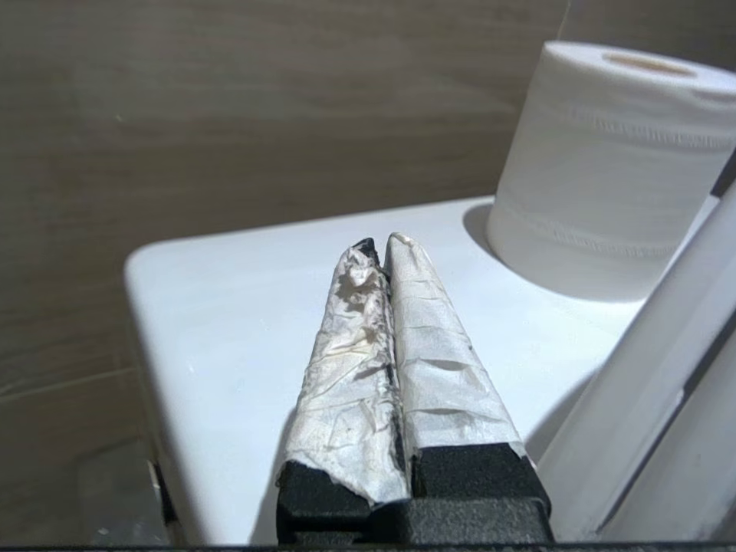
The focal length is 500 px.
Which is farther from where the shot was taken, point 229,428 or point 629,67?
point 629,67

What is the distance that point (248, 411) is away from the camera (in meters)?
0.16

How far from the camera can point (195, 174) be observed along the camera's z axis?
0.31 metres

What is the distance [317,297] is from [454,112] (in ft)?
0.80

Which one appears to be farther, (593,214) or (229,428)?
(593,214)

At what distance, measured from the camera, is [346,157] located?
36.1 centimetres

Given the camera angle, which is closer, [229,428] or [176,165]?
[229,428]

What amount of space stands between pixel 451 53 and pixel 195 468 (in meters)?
0.32

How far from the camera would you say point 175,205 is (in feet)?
1.02

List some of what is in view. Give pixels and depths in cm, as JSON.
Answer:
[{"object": "tank lid", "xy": [225, 306], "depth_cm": 19.2}, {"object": "paper roll", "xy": [609, 162], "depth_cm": 21.4}]

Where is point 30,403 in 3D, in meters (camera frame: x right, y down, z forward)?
(-0.242, 0.091, 0.340)

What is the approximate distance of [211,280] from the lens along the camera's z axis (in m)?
0.21

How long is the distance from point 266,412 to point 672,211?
0.19 metres

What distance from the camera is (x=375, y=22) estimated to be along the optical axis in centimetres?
31.5

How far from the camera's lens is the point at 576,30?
40.9 centimetres

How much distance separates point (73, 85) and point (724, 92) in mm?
291

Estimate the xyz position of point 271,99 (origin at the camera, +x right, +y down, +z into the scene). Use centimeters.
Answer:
(-6.0, -11.0, 30.8)

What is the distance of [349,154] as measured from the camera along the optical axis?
362 mm
